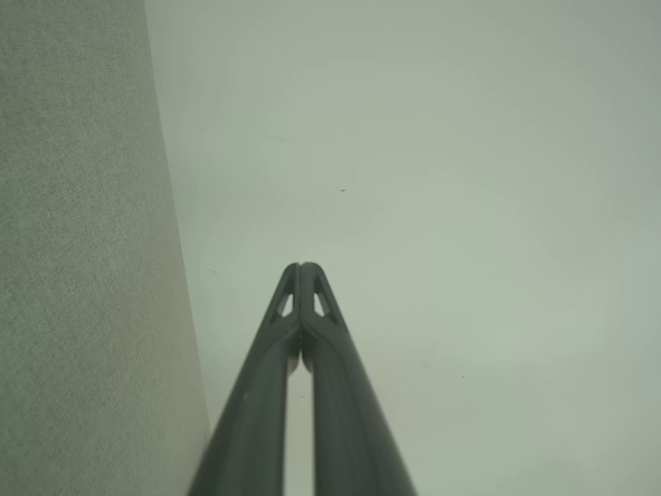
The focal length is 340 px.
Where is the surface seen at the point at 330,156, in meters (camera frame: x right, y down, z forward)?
(-0.001, -0.154, 0.563)

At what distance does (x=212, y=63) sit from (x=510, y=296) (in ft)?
2.188

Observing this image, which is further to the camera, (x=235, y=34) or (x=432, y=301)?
(x=432, y=301)

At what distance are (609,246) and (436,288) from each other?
305mm

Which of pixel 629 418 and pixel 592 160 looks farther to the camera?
pixel 629 418

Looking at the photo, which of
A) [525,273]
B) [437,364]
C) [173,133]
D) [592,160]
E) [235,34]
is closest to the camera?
[235,34]

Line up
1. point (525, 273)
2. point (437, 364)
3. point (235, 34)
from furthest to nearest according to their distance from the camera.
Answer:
point (437, 364), point (525, 273), point (235, 34)

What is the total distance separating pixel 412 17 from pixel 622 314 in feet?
2.217

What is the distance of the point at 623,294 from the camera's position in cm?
66.7

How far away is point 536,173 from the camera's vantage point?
23.41 inches

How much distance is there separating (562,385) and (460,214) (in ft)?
1.571

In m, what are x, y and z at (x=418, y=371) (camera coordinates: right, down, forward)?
(0.191, 0.267, 0.729)

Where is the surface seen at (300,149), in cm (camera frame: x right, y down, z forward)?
(-5.0, -16.2, 55.1)

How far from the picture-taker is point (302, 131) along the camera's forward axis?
538mm

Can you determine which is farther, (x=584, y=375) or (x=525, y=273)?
(x=584, y=375)

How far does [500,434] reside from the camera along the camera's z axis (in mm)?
806

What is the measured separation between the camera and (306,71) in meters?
0.501

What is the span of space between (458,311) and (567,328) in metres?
0.229

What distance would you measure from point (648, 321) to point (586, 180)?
344 mm

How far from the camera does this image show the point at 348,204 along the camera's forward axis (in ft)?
1.989

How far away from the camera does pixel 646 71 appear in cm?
50.0

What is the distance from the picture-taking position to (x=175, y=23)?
44.7 cm

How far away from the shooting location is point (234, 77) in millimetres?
489
